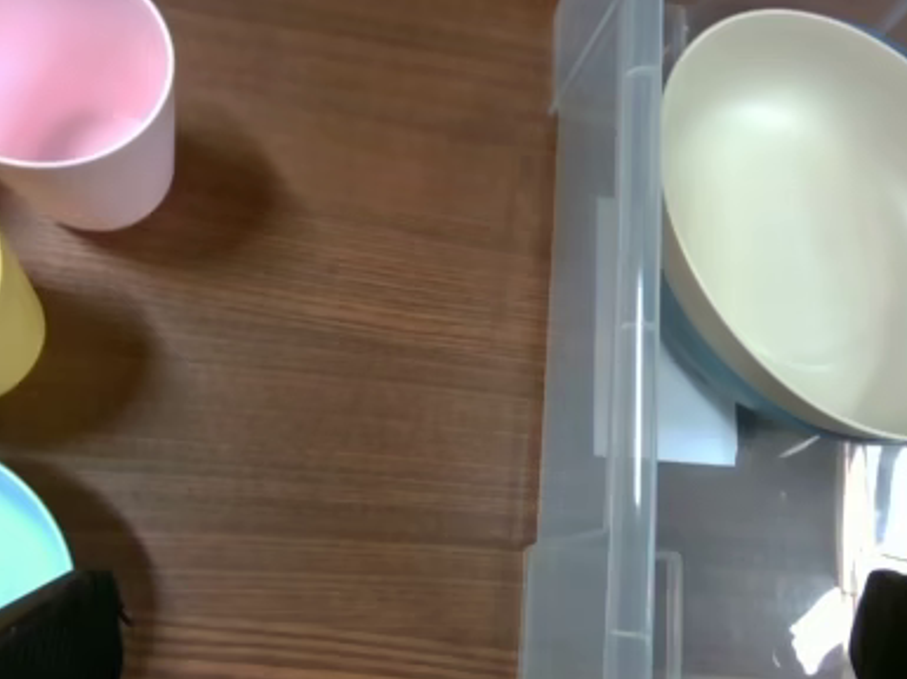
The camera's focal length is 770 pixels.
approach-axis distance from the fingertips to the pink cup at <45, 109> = 24 centimeters.
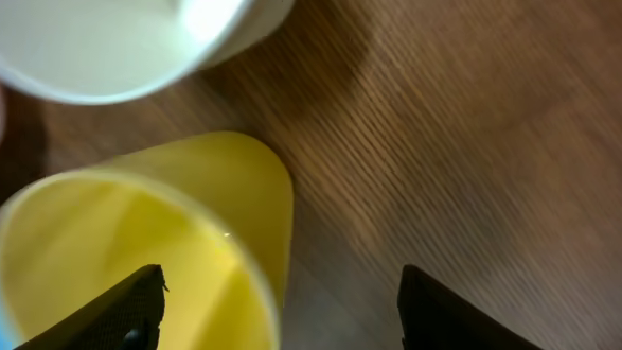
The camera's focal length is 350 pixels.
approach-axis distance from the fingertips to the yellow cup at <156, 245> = 4 centimeters.
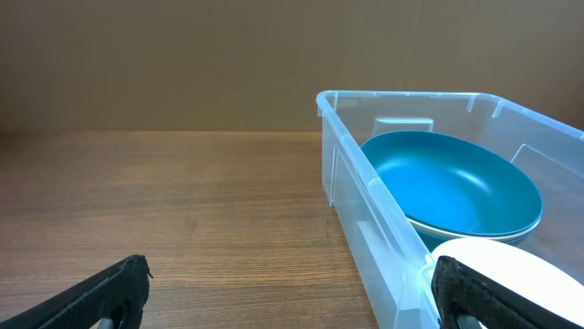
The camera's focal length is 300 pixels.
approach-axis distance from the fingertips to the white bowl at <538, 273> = 10 centimeters.
